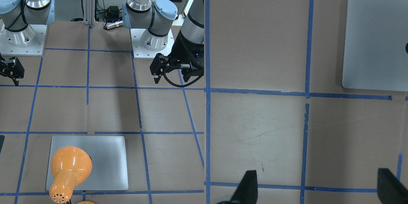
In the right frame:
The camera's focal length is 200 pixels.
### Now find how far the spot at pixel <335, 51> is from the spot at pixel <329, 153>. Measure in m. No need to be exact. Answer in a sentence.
The straight-line distance between the spot at pixel <329, 153> and the spot at pixel <335, 51> is 0.25 m.

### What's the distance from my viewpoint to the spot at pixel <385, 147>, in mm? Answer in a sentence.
From where the picture was taken, the spot at pixel <385, 147> is about 495 mm away.

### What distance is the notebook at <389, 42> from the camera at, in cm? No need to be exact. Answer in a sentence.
In this image, the depth of the notebook at <389, 42> is roughly 46 cm.

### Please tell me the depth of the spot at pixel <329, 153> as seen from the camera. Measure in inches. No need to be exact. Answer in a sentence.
The range from the camera to the spot at pixel <329, 153> is 19 in.

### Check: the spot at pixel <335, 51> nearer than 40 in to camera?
Yes.

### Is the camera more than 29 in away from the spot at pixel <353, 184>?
No.

